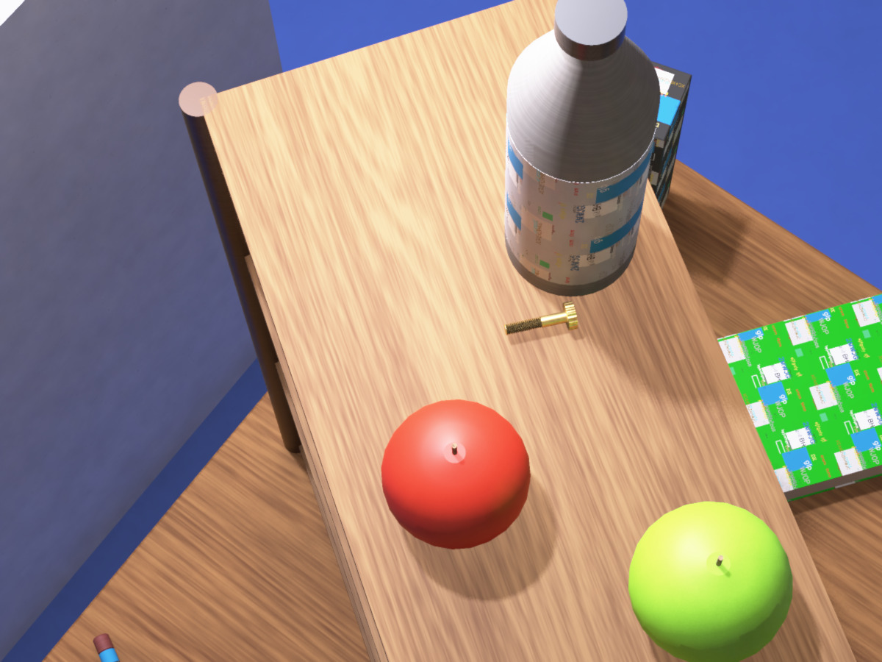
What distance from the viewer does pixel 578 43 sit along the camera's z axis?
0.79m

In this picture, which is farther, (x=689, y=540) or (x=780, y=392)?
(x=780, y=392)

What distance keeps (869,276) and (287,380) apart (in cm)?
161.7

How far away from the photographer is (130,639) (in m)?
1.51

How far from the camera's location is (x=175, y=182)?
205.8cm

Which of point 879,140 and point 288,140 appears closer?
point 288,140

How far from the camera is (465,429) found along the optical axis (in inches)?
35.24

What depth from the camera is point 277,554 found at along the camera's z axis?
60.24 inches

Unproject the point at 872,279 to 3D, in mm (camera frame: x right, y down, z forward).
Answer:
(589, -70, 2634)

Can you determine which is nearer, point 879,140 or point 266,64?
point 266,64

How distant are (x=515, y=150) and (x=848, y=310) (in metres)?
0.75

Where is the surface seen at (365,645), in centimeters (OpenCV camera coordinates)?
(-5.8, 24.2, 148.4)

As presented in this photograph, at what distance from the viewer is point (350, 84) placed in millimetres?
1037

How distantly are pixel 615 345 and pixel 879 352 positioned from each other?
2.054 feet

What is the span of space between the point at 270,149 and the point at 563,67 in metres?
0.25

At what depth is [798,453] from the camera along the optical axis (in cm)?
151.6

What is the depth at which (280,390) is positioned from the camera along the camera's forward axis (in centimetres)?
142.6
